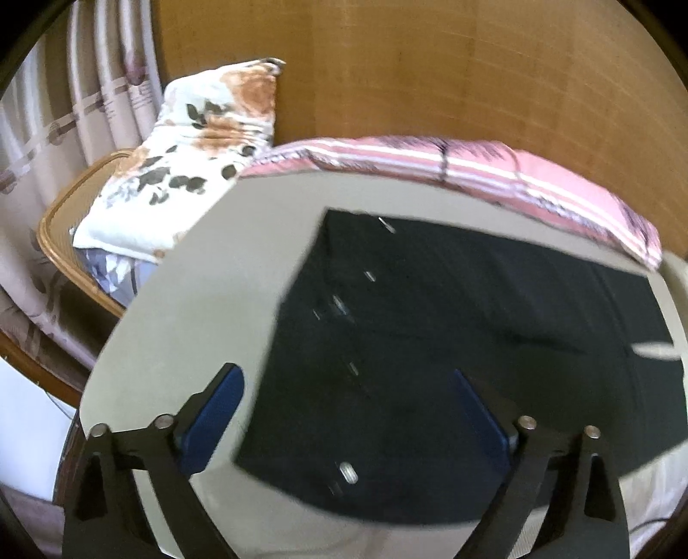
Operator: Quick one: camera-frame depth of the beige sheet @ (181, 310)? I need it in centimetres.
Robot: Around 29.0 cm.
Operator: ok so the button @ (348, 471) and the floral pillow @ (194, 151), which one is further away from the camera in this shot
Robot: The more distant is the floral pillow.
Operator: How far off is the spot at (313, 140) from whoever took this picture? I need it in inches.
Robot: The depth is 18.4 in.
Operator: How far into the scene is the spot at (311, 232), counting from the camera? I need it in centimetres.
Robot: Approximately 37.1 cm.
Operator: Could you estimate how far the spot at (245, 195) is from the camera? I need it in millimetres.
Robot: I'd say 451 mm.
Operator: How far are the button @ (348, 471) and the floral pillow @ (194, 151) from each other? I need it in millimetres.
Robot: That's roughly 694 mm.
